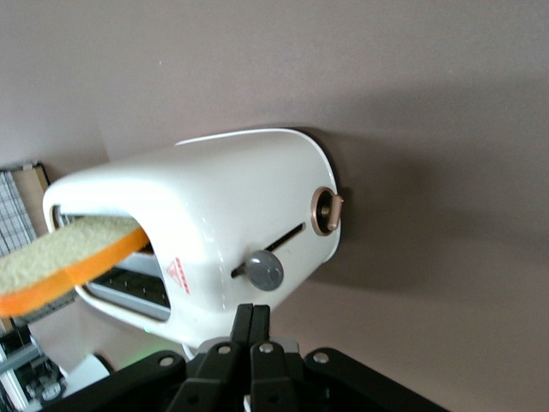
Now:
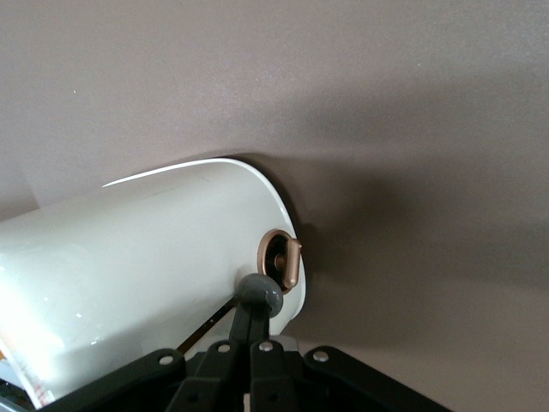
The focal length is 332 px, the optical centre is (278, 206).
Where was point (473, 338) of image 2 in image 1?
[467, 285]
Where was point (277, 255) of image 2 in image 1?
[323, 206]
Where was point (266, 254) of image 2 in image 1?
[317, 203]
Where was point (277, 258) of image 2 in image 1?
[323, 208]
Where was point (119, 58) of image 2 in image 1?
[205, 39]
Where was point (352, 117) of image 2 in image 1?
[394, 106]
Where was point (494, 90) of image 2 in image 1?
[505, 95]
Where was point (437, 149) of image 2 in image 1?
[456, 136]
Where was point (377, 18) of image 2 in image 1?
[424, 32]
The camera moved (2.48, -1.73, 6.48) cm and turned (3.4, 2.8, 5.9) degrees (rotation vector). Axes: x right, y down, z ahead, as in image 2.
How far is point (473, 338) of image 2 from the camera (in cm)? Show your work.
Match in image 1: (467, 285)
Lens distortion: small
Corrected for the turn = (467, 285) rotated by (-3.4, -2.8, -5.9) degrees = (457, 285)
Shift in y = 285 - 338 = -53 px
Pixels from centre = 285 - 206 = 79 px
Depth = (focal length * move down - pixels from centre * move ahead) / shift = (332 * (-1.73) - 79 * 6.48) / (-53) = (-574.36 - 511.92) / (-53) = -1086.28 / (-53) = 20.5 cm
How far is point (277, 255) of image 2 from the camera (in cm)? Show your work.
Match in image 1: (323, 206)
Lens distortion: small
Corrected for the turn = (323, 206) rotated by (-3.4, -2.8, -5.9) degrees = (307, 222)
Shift in y = 222 - 255 = -33 px
Pixels from centre = 222 - 206 = 16 px
Depth = (focal length * move down - pixels from centre * move ahead) / shift = (332 * (-1.73) - 16 * 6.48) / (-33) = (-574.36 - 103.68) / (-33) = -678.04 / (-33) = 20.5 cm
